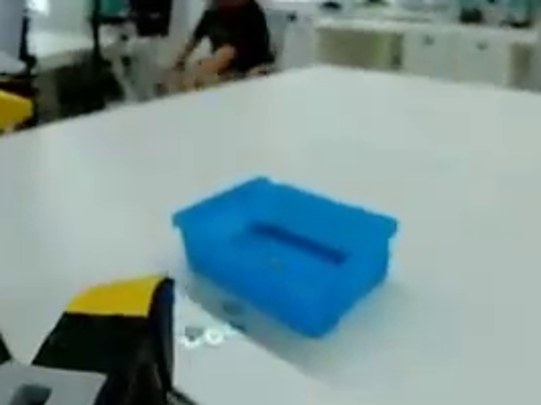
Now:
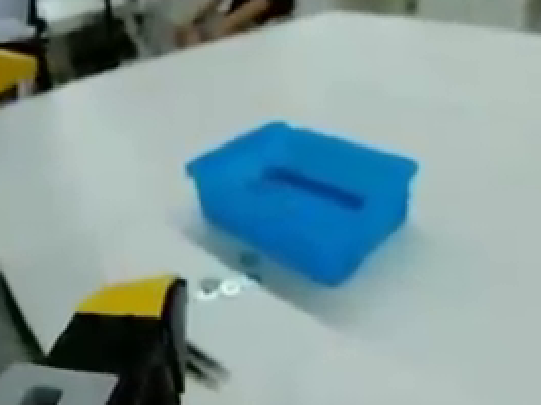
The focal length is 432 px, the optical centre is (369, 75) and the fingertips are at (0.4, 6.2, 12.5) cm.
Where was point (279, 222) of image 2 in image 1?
[263, 275]
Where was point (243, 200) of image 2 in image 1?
[227, 252]
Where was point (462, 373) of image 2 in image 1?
out of view
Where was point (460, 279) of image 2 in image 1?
[441, 333]
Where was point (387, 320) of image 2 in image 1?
[370, 373]
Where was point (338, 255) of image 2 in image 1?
[321, 308]
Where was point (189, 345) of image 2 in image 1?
[174, 379]
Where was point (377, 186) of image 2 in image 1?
[359, 243]
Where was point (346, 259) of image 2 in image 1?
[329, 312]
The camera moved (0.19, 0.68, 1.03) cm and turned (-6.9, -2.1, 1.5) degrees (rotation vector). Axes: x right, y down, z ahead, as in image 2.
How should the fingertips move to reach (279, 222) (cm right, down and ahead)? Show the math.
Match in image 1: (263, 275)
Lens distortion: too large to triangulate
Depth by eye ≈ 29.3 cm
Right of the camera ≈ -6.5 cm
Down from the camera ≈ 10.6 cm
Offset = (right, down, depth) − fingertips = (-6.5, 10.6, 29.3) − (0.4, 6.2, 12.5) = (-6.9, 4.4, 16.8) cm
Is that point where the fingertips would close? no
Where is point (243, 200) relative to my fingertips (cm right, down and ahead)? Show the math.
Match in image 1: (227, 252)
Lens distortion: too large to triangulate
Depth by eye ≈ 31.2 cm
Right of the camera ≈ -9.7 cm
Down from the camera ≈ 9.6 cm
Offset = (right, down, depth) − fingertips = (-9.7, 9.6, 31.2) − (0.4, 6.2, 12.5) = (-10.1, 3.4, 18.7) cm
Is that point where the fingertips would close? no
